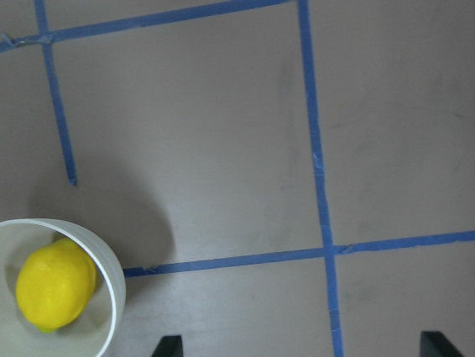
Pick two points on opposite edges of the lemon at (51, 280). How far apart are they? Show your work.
True span ≈ 7.1 cm
Endpoints: (28, 257), (82, 311)
Span in the image = √((82 − 28)² + (311 − 257)²) = 76 px
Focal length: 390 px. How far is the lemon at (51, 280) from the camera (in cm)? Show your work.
Distance = focal length × true span ÷ span in the image = 390 × 7.1 ÷ 76 = 36.4 cm
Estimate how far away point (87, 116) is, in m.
0.382
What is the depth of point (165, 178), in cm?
38.8
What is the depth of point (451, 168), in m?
0.364
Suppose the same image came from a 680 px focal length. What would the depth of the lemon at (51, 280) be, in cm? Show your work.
Distance = focal length × true span ÷ span in the image = 680 × 7.1 ÷ 76 = 63.5 cm
